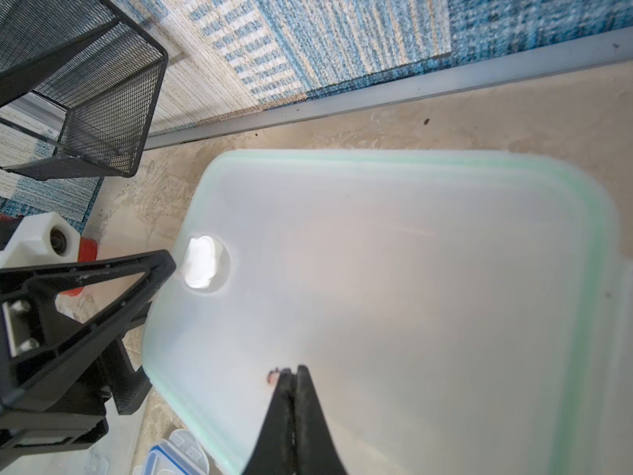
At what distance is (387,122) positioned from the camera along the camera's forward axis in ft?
0.683

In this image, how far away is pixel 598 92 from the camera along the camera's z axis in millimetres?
151

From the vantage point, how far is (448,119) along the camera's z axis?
0.186m

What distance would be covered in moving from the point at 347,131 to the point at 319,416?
200mm

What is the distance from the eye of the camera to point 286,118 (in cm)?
29.6

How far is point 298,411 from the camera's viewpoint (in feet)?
0.244

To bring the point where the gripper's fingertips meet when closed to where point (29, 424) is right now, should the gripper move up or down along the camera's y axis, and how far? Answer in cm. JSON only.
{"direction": "down", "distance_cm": 3.1}

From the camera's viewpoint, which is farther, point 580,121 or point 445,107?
point 445,107

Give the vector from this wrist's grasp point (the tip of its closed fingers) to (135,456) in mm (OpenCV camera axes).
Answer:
(-166, 145, 147)

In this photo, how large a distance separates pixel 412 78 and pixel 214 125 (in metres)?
0.258

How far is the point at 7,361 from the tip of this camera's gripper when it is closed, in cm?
13.6

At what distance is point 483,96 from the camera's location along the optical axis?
0.179 metres

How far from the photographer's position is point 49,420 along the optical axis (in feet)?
0.393

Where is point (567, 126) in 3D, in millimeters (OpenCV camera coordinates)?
(133, -55, 154)

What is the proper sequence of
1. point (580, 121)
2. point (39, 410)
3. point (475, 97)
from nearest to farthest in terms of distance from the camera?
point (39, 410) < point (580, 121) < point (475, 97)

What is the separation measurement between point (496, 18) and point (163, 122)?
43.2 centimetres

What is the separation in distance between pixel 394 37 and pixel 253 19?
118 millimetres

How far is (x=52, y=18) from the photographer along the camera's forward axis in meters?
0.253

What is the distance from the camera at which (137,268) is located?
0.143m

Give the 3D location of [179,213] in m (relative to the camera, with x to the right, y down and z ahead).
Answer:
(-0.173, -0.028, 0.322)

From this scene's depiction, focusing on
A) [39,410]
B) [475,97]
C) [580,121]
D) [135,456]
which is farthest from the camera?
[135,456]

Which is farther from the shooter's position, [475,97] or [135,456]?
[135,456]

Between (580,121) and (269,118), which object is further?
(269,118)

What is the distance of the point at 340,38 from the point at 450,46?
84 millimetres

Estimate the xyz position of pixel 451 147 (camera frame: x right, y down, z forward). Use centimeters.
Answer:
(8.6, -5.4, 17.9)

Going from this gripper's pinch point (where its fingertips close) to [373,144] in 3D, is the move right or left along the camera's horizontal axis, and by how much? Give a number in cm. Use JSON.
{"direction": "right", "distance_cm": 5.0}

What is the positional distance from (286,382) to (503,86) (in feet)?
0.664
